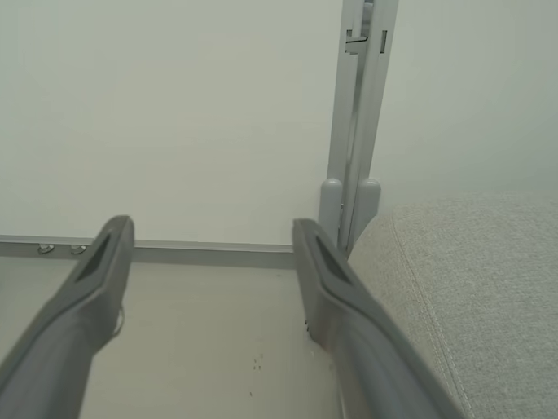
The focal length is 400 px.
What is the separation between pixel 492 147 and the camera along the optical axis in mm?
765

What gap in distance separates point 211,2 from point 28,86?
38.0 centimetres

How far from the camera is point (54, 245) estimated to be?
0.947m

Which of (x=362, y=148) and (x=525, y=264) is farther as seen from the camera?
(x=362, y=148)

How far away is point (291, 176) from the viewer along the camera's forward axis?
0.789 meters

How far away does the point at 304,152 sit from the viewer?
0.765 meters

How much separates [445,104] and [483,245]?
380mm

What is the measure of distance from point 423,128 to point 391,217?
11.66 inches

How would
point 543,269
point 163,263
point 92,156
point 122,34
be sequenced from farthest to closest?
point 163,263 > point 92,156 > point 122,34 > point 543,269

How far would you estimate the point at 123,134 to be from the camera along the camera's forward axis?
73.3 centimetres

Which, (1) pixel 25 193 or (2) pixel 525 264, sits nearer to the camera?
(2) pixel 525 264

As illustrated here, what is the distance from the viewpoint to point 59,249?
944 millimetres

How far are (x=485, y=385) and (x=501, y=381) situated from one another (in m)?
0.010

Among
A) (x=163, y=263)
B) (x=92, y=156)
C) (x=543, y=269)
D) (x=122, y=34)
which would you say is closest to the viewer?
(x=543, y=269)

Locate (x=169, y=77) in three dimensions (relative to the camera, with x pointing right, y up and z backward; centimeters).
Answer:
(-19.3, 23.6, -68.5)

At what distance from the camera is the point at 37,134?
724 mm

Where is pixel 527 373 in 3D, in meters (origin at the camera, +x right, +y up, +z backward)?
(0.163, -0.109, -0.302)

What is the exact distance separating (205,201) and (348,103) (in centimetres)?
32.9

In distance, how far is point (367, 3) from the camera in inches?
25.56

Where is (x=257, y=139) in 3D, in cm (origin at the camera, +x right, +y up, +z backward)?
(-4.1, 13.0, -74.9)

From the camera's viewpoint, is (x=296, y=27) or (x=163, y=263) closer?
(x=296, y=27)

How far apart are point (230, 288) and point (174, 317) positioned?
5.38 inches

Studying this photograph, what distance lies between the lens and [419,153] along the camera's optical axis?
2.522 feet
